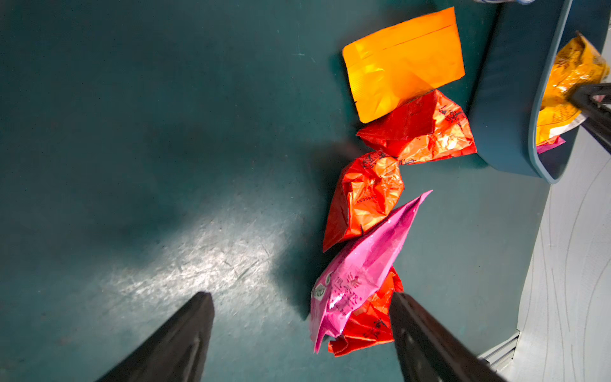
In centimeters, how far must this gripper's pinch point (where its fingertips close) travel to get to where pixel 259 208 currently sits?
7.2

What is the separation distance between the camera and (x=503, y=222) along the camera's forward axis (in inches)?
14.57

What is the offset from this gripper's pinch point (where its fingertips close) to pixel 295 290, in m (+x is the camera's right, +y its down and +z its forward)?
(-0.007, 0.029, 0.080)

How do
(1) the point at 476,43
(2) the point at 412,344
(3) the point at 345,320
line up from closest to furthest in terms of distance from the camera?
(2) the point at 412,344 → (3) the point at 345,320 → (1) the point at 476,43

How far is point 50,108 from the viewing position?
3.70 inches

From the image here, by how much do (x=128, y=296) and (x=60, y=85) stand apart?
103 mm

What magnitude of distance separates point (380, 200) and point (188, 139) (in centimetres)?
13.1

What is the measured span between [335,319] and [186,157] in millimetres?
139

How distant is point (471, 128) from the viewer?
25.3cm

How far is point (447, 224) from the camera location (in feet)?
0.909

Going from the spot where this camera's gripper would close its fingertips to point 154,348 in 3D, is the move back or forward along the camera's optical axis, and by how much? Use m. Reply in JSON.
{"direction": "back", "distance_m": 0.032}

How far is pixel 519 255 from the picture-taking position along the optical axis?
440 millimetres

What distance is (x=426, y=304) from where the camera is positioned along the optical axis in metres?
0.282

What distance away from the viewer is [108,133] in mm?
105

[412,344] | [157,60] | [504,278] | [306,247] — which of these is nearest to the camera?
[412,344]

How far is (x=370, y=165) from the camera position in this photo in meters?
0.156

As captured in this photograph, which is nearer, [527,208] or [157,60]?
[157,60]

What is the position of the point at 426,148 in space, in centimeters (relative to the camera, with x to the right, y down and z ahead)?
(9.2, -2.7, 15.9)

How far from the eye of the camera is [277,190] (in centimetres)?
15.4

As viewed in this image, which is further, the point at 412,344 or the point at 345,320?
the point at 345,320

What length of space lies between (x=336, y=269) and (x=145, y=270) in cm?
12.0

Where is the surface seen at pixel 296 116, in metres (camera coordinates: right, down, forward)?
(-0.006, -0.047, 0.152)

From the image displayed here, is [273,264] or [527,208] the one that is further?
[527,208]

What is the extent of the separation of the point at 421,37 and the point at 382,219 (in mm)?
139

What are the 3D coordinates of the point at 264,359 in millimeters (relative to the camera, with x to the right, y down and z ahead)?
(-31, 129, 171)

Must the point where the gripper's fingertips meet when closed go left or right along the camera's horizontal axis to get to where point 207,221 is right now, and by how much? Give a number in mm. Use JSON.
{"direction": "left", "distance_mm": 60}

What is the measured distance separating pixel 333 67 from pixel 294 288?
16.4 cm
